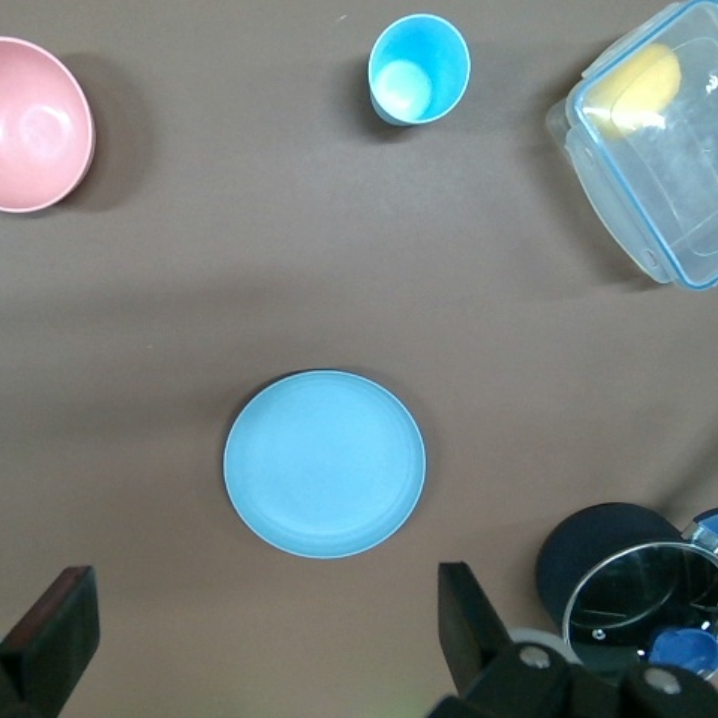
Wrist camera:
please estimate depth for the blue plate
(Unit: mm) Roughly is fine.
588 millimeters.
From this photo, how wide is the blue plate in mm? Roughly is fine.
202 millimeters.
